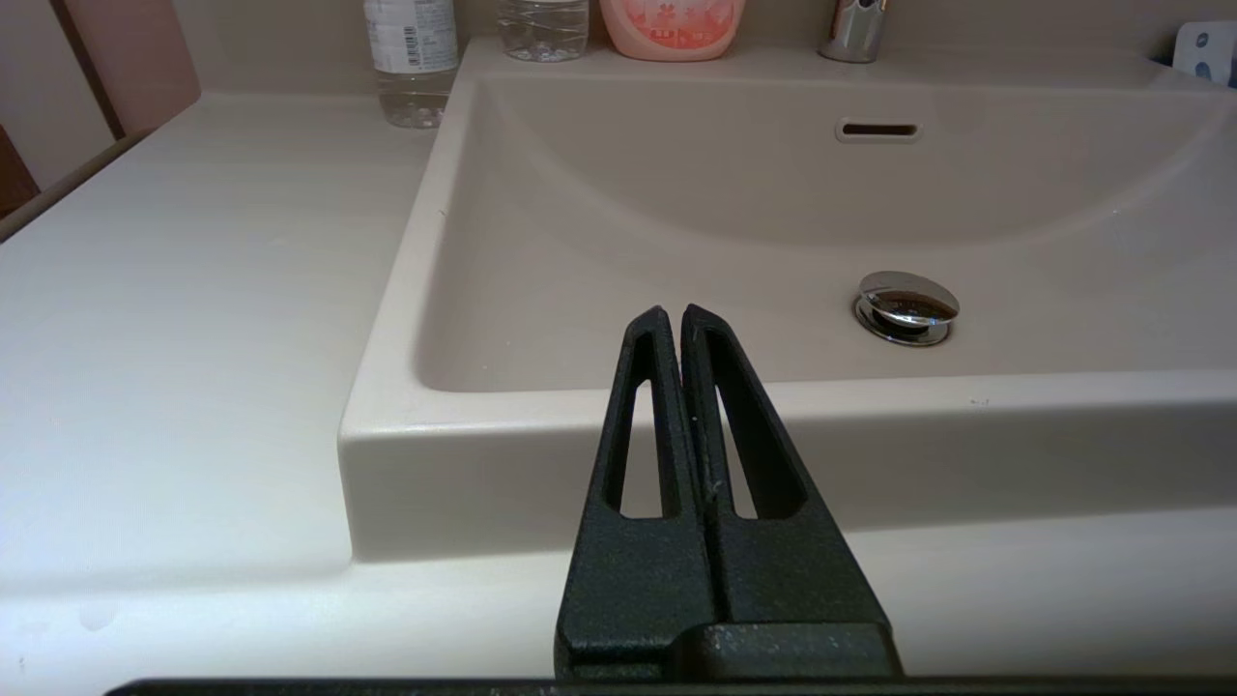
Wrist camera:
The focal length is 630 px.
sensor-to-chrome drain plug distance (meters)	0.414
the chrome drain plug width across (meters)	0.065
